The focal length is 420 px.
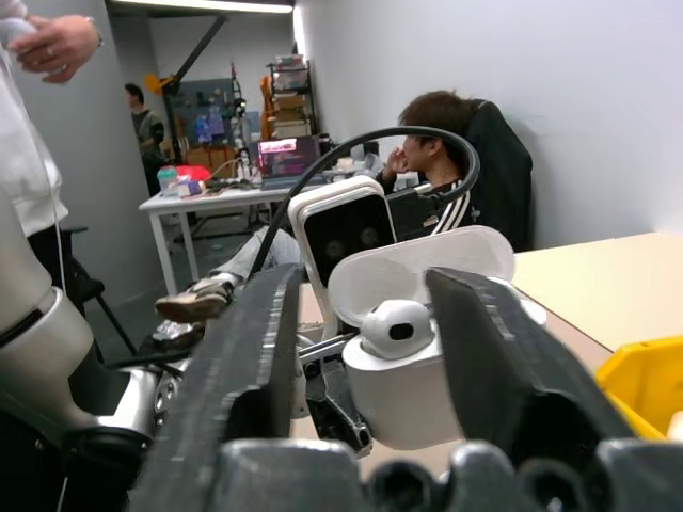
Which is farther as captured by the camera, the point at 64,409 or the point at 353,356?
the point at 64,409

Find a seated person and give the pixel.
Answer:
(443, 149)

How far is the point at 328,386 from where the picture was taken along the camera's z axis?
0.148 metres

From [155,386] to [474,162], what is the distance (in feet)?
0.883

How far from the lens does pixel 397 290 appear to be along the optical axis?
154mm

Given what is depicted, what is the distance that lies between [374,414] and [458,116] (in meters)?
1.225

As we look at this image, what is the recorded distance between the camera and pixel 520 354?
0.064 metres

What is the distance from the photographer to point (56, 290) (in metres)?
0.278

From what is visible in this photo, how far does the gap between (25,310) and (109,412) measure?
0.089 metres

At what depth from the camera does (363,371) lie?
13.2 centimetres

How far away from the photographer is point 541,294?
618 mm

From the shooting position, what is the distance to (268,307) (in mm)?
72

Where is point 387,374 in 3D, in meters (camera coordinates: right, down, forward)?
(0.016, 0.038, 0.131)

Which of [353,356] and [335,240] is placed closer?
[353,356]

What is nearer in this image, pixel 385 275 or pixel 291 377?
pixel 291 377

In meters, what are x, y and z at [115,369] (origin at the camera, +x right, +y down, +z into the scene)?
(-0.164, 0.086, 0.308)

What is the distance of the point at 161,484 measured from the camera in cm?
4.4

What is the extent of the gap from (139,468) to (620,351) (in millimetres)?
366
